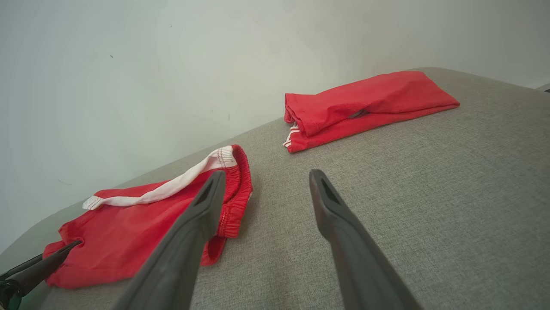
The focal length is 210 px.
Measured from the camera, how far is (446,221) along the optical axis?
0.141 m

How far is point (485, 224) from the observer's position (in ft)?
0.431

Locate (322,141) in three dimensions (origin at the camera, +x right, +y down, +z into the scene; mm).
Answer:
(57, -14, 243)

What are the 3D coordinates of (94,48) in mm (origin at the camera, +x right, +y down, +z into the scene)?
(-336, -199, 382)

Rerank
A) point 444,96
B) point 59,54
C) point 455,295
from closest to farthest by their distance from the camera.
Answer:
point 455,295, point 444,96, point 59,54

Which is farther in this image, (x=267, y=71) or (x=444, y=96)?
(x=267, y=71)

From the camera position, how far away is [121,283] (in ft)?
0.607

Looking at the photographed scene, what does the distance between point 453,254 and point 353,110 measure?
158mm

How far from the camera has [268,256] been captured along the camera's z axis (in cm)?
16.2

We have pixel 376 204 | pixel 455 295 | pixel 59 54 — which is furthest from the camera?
pixel 59 54

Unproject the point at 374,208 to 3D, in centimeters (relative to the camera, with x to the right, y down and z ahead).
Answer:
(7.9, 4.3, 16.5)

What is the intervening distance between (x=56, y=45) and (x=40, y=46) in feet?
0.102

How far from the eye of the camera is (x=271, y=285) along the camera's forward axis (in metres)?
0.146

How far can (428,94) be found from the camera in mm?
234

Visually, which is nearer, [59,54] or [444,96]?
[444,96]

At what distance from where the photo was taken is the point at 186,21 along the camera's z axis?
1.253 ft

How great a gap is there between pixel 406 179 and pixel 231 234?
0.154 metres

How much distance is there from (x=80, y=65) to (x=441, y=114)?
1.956ft

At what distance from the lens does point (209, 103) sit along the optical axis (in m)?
0.452

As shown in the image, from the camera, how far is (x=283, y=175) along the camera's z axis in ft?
0.738

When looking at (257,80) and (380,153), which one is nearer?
(380,153)

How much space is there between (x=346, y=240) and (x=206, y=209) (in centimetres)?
5.2

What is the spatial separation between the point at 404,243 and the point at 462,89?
0.765 ft
